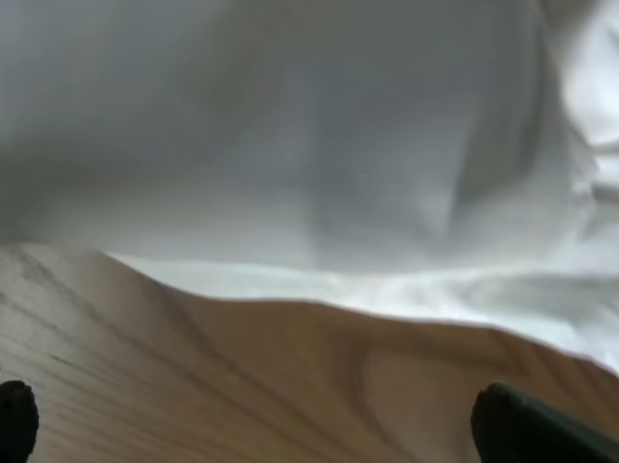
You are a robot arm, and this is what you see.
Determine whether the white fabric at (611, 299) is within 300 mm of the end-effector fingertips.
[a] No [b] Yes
b
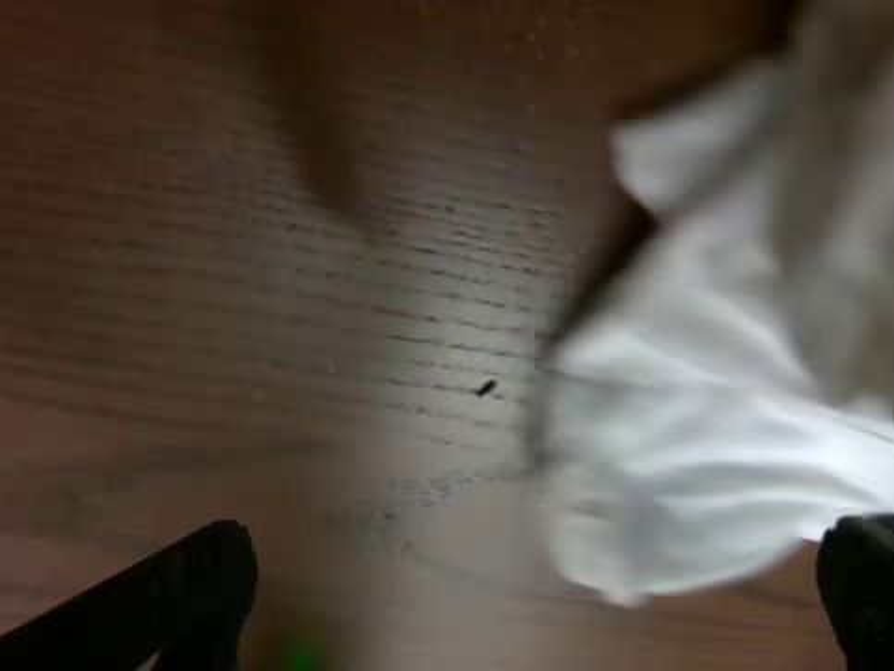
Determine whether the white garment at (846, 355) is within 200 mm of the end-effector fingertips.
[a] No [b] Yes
b
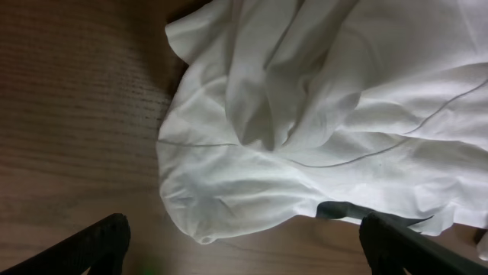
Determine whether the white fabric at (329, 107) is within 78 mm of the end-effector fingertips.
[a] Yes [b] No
a
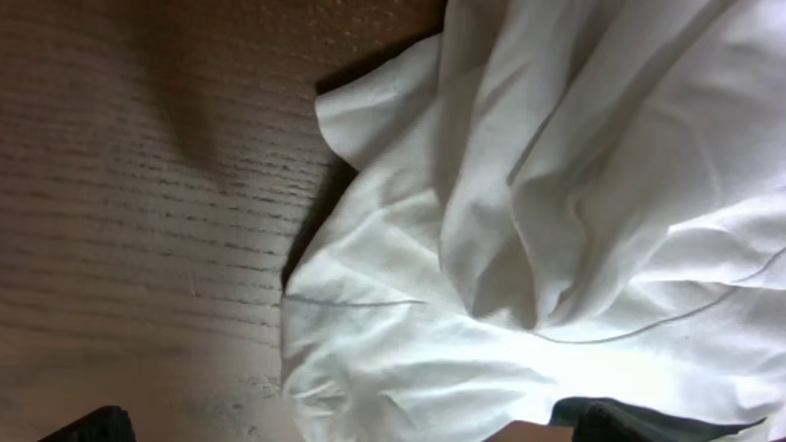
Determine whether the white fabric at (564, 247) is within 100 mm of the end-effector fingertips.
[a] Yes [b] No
a
